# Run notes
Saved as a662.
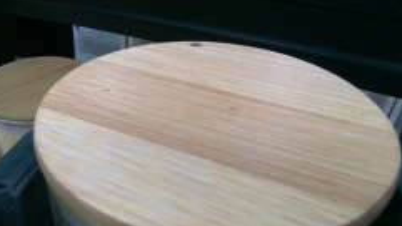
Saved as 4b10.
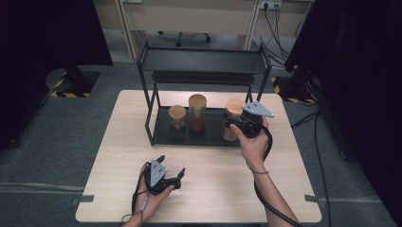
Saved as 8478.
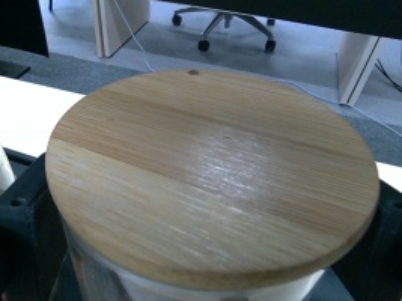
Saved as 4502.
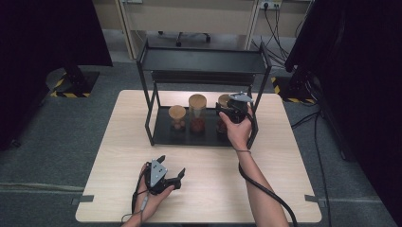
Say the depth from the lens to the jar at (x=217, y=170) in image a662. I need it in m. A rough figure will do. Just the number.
0.06
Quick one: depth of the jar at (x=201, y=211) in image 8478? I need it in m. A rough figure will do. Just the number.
0.06
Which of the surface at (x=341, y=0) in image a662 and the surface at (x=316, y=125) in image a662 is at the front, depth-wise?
surface at (x=316, y=125) in image a662
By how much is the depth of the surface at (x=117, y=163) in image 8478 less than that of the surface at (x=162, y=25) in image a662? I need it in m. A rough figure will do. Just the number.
0.20
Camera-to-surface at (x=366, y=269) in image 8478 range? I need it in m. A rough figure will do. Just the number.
0.08
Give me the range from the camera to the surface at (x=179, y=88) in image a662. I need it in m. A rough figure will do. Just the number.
0.08
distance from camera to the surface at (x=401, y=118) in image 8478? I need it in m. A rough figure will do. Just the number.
1.57
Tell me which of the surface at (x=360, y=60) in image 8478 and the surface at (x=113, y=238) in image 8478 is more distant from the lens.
surface at (x=360, y=60) in image 8478
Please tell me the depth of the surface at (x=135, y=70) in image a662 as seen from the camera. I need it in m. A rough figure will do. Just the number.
0.08
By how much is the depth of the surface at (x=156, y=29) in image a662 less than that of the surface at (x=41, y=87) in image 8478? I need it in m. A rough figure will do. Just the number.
0.10
